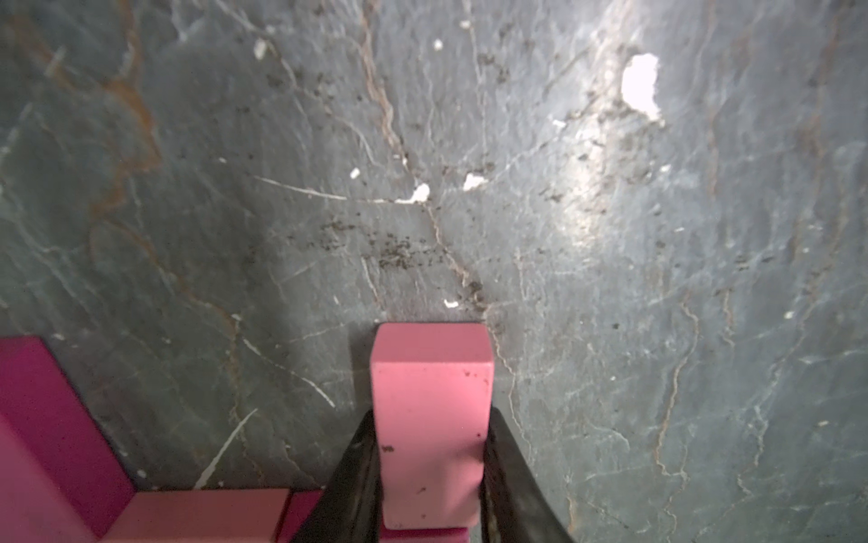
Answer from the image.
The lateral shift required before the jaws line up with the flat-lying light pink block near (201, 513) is 0.08 m to the left.
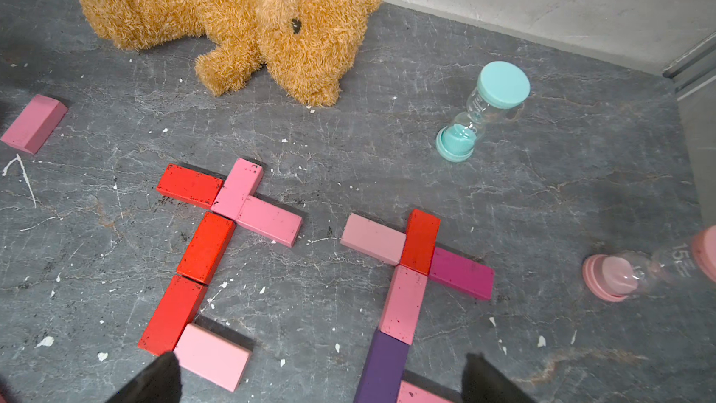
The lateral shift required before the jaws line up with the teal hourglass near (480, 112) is 0.15 m to the right.
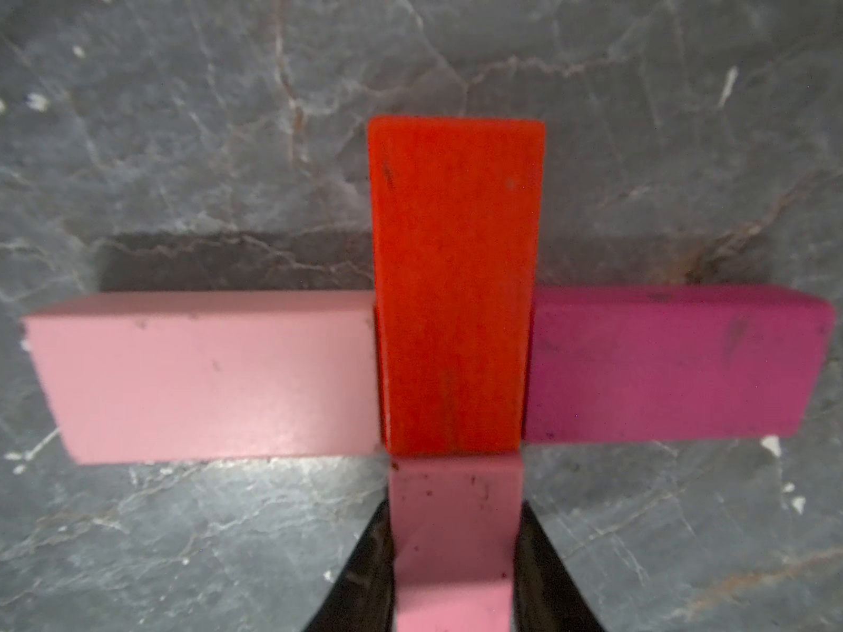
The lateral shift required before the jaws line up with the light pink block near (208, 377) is 0.05 m to the left.
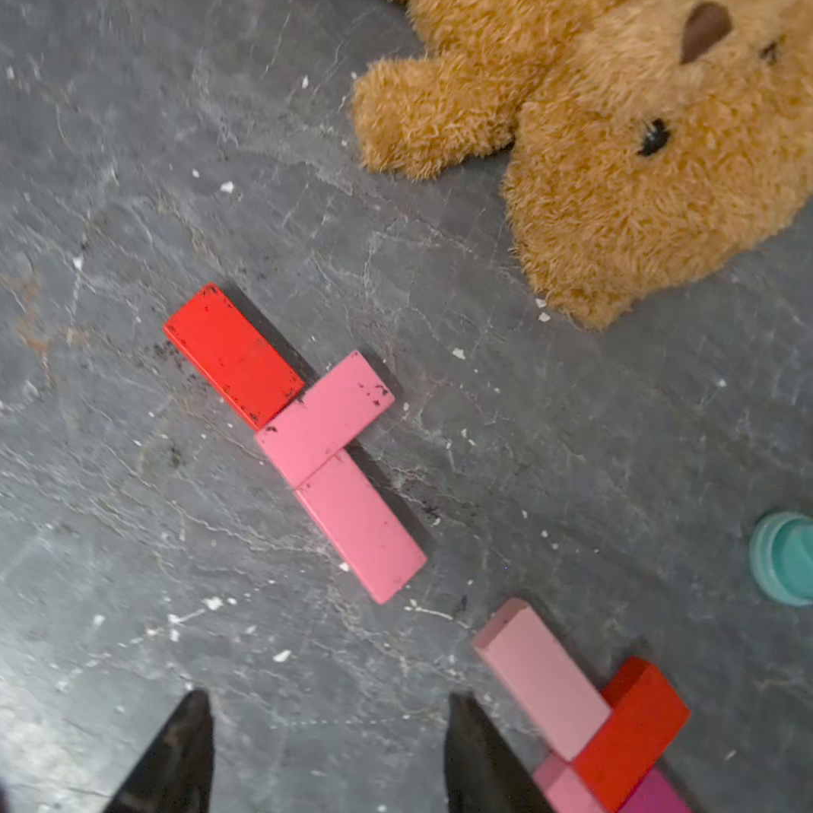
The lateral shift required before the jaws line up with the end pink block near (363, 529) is 0.01 m to the right.
